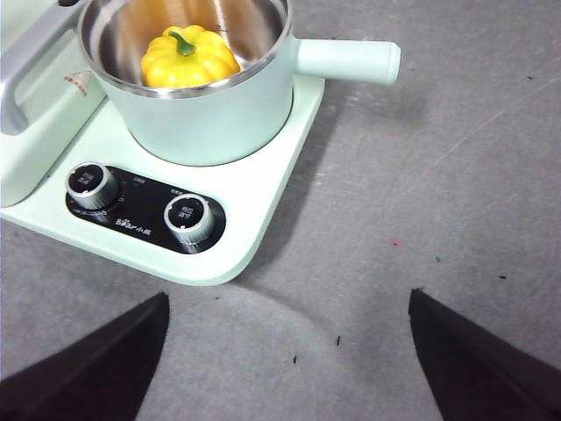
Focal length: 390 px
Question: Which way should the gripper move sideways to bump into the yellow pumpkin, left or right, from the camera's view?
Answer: left

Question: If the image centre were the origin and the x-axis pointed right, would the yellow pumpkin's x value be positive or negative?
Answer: negative

